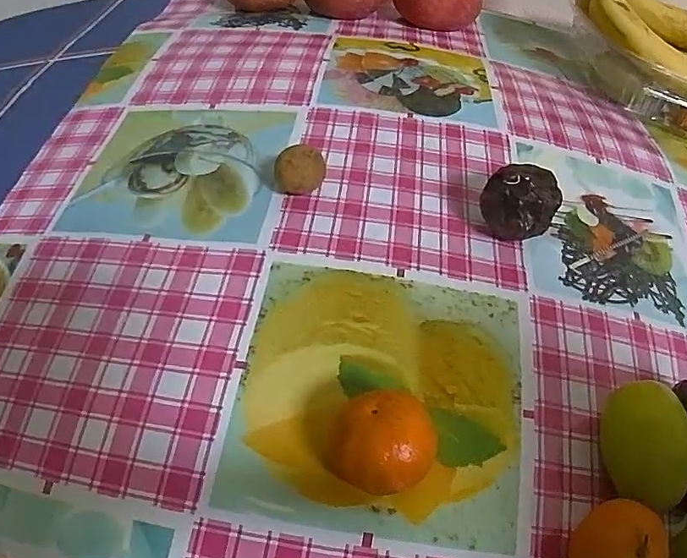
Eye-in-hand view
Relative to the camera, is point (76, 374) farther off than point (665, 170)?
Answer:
Nope.
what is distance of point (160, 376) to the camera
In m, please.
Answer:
0.195
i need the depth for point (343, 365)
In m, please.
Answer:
0.203
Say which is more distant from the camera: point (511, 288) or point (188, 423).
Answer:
point (511, 288)
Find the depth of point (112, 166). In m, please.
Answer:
0.280
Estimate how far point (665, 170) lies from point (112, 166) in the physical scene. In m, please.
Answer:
0.356
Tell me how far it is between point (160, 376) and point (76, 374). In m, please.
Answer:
0.038
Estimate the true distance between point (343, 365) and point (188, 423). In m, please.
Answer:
0.065
